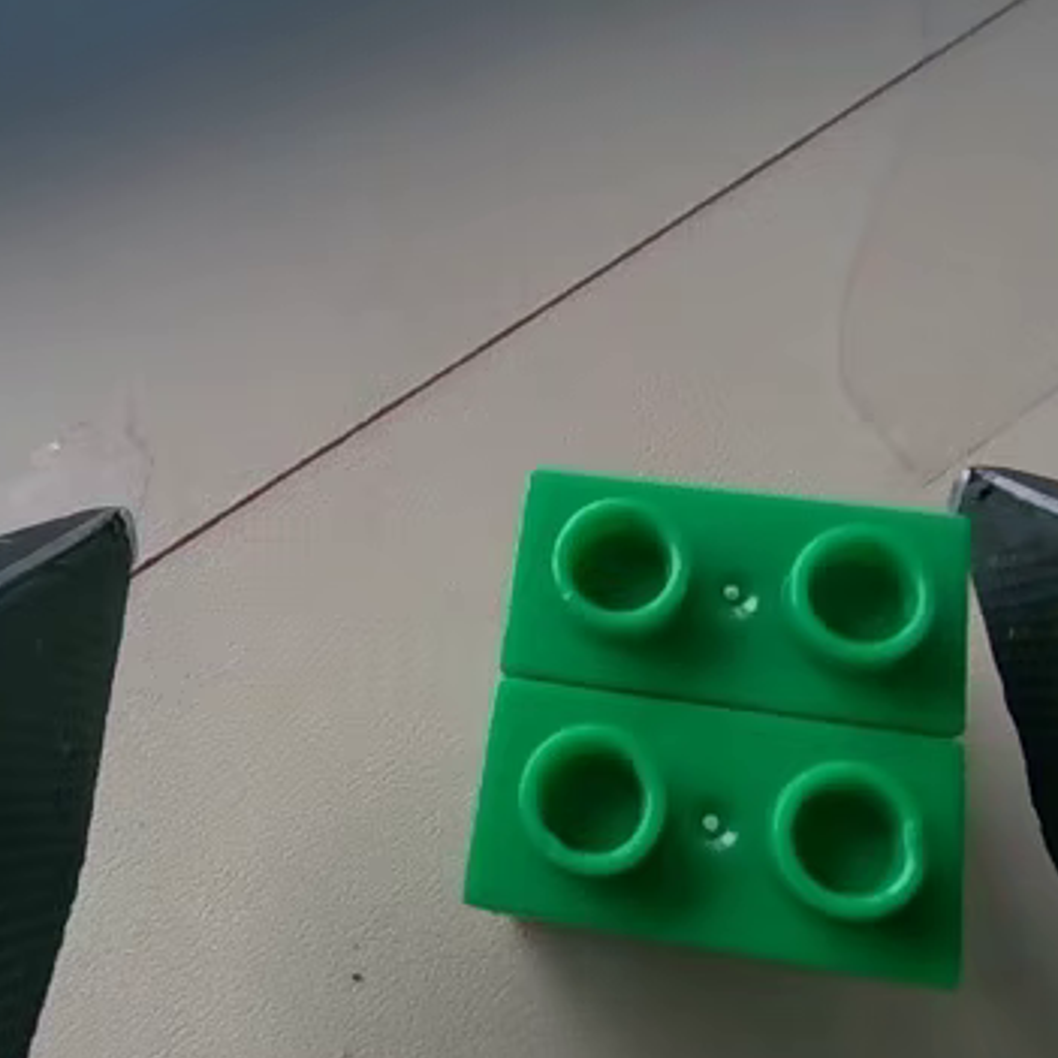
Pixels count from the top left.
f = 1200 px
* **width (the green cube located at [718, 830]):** 1.7 cm
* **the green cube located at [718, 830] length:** 3.4 cm
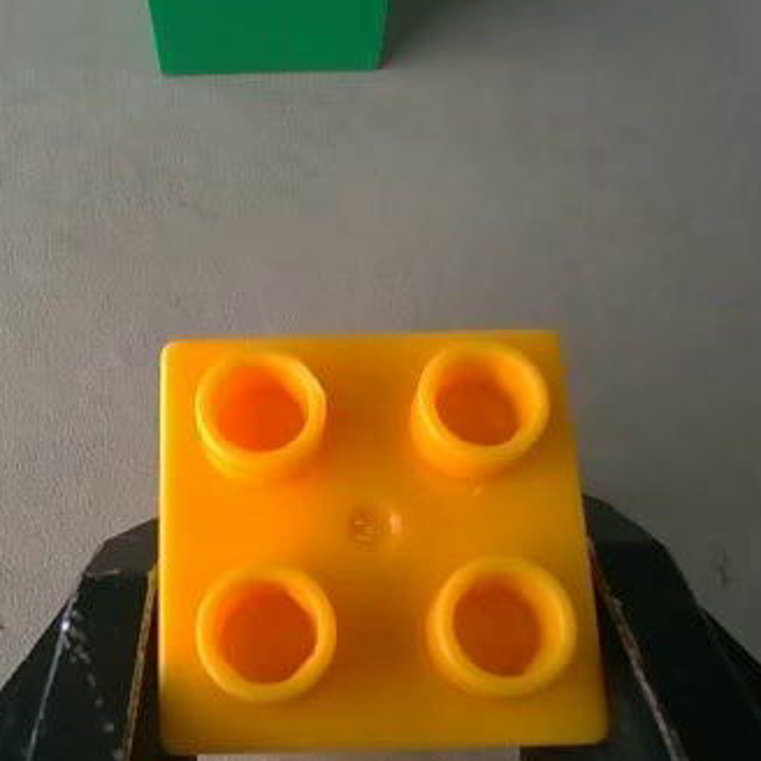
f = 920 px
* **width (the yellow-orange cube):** 3.4 cm
